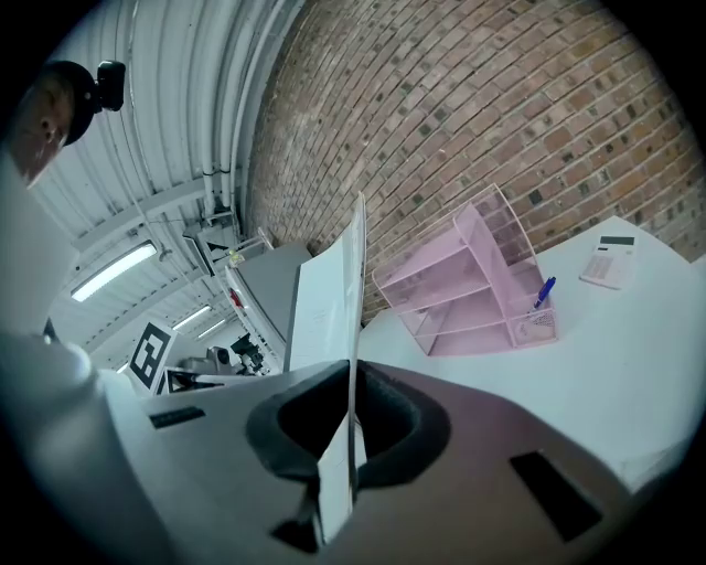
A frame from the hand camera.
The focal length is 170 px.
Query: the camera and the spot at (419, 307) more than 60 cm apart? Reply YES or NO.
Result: NO
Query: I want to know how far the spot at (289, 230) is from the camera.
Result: 133.6 cm
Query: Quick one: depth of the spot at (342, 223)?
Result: 92.3 cm
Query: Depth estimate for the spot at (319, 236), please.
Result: 112.0 cm
